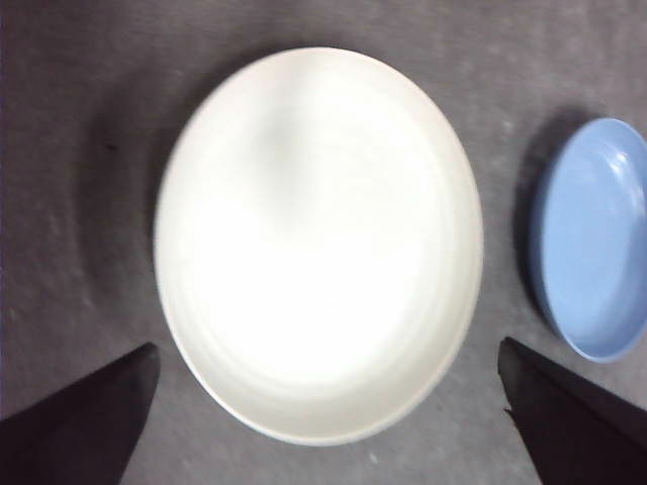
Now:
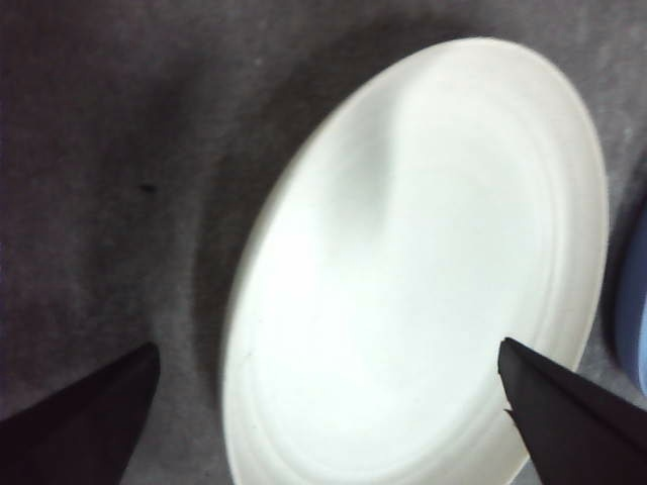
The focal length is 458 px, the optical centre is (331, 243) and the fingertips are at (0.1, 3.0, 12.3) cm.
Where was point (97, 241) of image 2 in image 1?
[81, 179]
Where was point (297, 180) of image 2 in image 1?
[217, 132]
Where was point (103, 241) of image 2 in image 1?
[84, 179]
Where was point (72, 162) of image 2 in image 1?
[65, 130]
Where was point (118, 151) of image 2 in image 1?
[93, 125]
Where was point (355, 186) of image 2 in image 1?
[271, 151]
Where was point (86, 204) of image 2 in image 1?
[73, 155]
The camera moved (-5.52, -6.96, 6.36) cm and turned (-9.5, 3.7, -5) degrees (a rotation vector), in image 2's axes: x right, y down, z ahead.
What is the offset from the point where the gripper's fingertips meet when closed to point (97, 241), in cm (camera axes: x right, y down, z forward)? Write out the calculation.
Same point in image 1: (81, 179)
Lens distortion: small
Without the rotation = (81, 179) rotated by (9.5, -3.7, 5) degrees = (40, 70)
Disparity in y = 70 - 241 = -171 px
Pixels from centre = 70 - 243 = -173 px
Depth = (focal length × move down - pixels from centre × move ahead) / disparity = (458 × (-6.96) - (-173) × 6.36) / (-171) = (-3187.68 - (-1100.28)) / (-171) = -2087.4 / (-171) = 12.2 cm
Right of the camera = (x - centre x) × depth / focal length = (97 - 331) × 12.2 / 458 = -6.2 cm
Down from the camera = (y - centre y) × depth / focal length = (241 - 243) × 12.2 / 458 = -0.1 cm
From the fingertips = (right, down, depth) - fingertips = (-6.2, -0.1, 12.2) - (0.1, 3.0, 12.3) = (-6.3, -3.1, -0.1) cm
If I closed now, would that point be between the fingertips? no
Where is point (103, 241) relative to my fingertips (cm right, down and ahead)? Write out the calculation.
Same point in image 1: (84, 179)
Lens distortion: small
Without the rotation = (84, 179) rotated by (9.5, -3.7, 5) degrees = (43, 70)
Disparity in y = 70 - 241 = -171 px
Pixels from centre = 70 - 243 = -173 px
Depth = (focal length × move down - pixels from centre × move ahead) / disparity = (458 × (-6.96) - (-173) × 6.36) / (-171) = (-3187.68 - (-1100.28)) / (-171) = -2087.4 / (-171) = 12.2 cm
Right of the camera = (x - centre x) × depth / focal length = (103 - 331) × 12.2 / 458 = -6.1 cm
Down from the camera = (y - centre y) × depth / focal length = (241 - 243) × 12.2 / 458 = -0.1 cm
From the fingertips = (right, down, depth) - fingertips = (-6.1, -0.1, 12.2) - (0.1, 3.0, 12.3) = (-6.2, -3.1, -0.1) cm
If I closed now, would that point be between the fingertips? no
